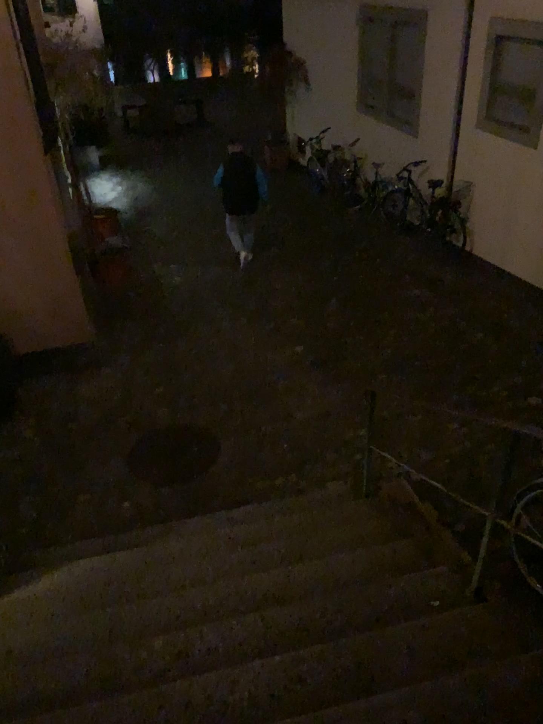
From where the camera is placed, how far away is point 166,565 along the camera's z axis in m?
3.20

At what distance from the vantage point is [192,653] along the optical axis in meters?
2.31

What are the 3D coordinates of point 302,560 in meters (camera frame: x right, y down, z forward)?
(0.16, 1.04, 3.02)

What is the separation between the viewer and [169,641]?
2.42 m

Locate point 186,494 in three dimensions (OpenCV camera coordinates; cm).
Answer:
(-58, 98, 418)

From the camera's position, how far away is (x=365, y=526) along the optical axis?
336cm

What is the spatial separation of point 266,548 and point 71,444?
2.19 metres

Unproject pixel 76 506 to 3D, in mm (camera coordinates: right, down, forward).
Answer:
(-1338, 1049, 4133)

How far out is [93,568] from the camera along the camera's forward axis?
10.9 ft

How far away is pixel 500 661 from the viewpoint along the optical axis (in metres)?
2.00

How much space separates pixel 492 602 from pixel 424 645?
42 cm

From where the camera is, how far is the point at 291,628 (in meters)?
2.41

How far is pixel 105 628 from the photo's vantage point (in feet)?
8.64

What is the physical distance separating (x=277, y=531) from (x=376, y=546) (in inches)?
25.3

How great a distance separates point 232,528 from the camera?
11.8 ft
